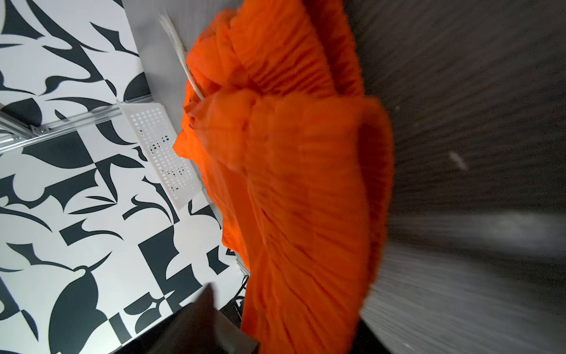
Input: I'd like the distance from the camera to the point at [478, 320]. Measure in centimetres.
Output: Approximately 7.8 cm.
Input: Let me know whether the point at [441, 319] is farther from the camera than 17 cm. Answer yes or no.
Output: no
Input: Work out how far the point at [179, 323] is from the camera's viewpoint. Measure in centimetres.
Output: 6.9 cm, roughly.
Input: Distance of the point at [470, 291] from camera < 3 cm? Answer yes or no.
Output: no
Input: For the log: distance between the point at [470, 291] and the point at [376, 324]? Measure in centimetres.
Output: The distance is about 8.8 cm.
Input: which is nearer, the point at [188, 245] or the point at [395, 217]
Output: The point at [395, 217] is closer.
